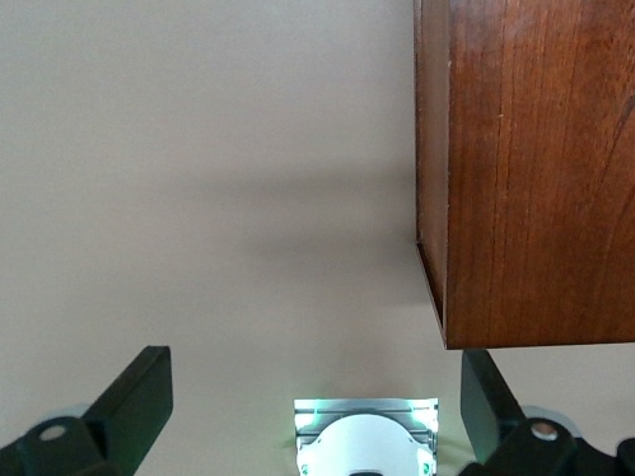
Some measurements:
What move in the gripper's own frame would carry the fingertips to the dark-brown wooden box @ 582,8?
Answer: Right by 170 mm, up by 161 mm, forward by 184 mm
